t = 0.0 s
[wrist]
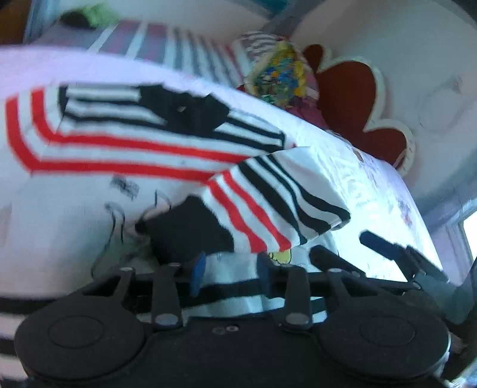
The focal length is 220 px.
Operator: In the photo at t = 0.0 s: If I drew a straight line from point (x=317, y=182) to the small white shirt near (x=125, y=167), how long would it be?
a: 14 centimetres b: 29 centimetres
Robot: b: 29 centimetres
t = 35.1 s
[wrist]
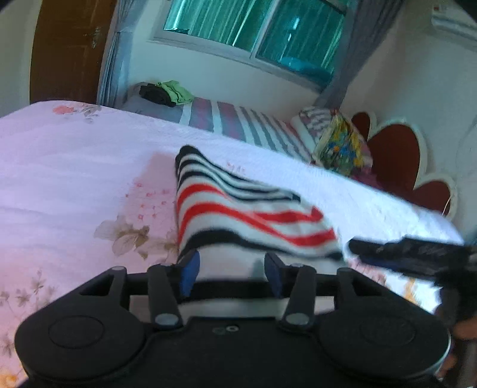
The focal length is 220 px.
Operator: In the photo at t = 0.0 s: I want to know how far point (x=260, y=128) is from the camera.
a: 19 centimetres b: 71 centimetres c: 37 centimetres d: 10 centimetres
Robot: c: 37 centimetres
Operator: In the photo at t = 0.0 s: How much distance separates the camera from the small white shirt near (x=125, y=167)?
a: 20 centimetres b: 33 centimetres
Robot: a: 20 centimetres
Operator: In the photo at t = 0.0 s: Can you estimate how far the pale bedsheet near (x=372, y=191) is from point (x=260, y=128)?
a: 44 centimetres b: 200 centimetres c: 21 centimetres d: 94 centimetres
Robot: a: 44 centimetres
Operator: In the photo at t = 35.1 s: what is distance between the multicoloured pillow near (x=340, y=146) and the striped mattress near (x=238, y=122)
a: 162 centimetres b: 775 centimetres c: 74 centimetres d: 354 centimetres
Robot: c: 74 centimetres
